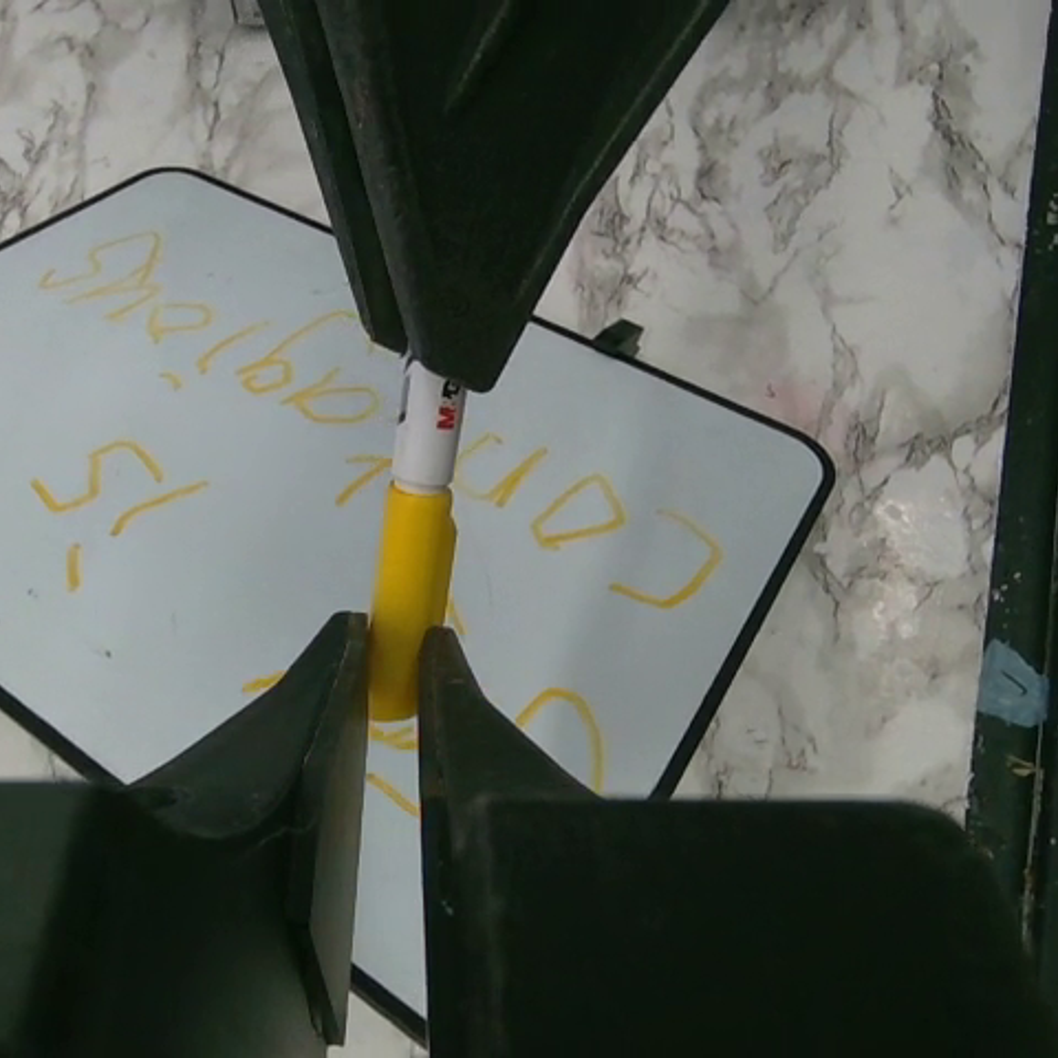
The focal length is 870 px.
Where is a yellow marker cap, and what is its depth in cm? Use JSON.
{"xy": [422, 534], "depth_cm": 13.5}
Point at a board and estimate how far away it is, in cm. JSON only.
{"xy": [93, 457], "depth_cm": 35.7}
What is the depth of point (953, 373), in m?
0.42
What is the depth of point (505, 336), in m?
0.12
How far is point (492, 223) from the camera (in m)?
0.11
